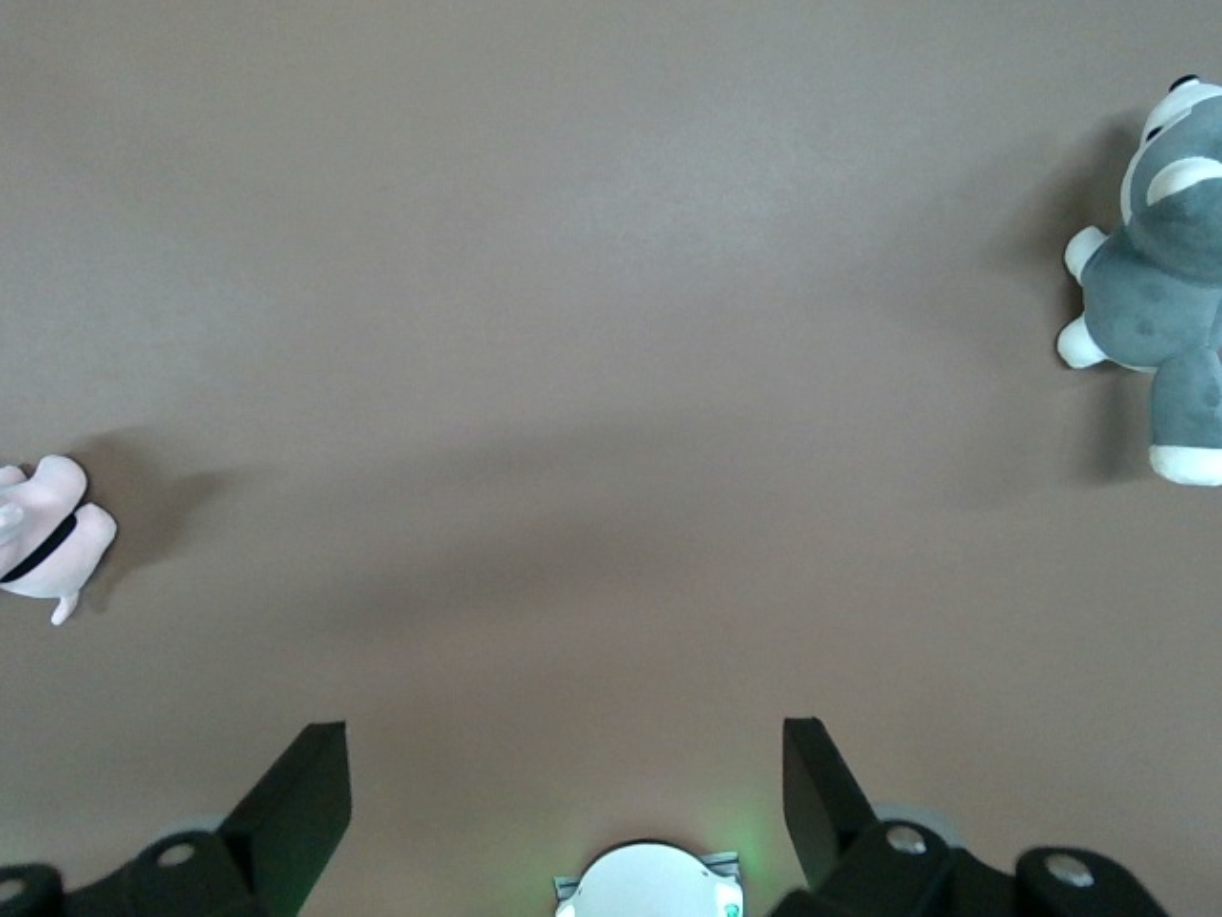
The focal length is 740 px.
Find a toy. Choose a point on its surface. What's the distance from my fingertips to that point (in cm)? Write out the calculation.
Where the fingertips would meet: at (567, 730), depth ≈ 16.4 cm
Toy: at (52, 543), depth ≈ 61.6 cm
Forward = object depth − fingertip depth = 61.6 − 16.4 = 45.2 cm
Right of the fingertips ≈ -46.4 cm
Down from the fingertips ≈ 0.9 cm
Straight-line distance = √(forward² + right² + down²) = √(45.2² + (-46.4)² + 0.9²) = 64.8 cm
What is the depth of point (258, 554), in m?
0.673
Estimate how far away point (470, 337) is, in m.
0.623
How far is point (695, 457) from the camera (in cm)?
64.1
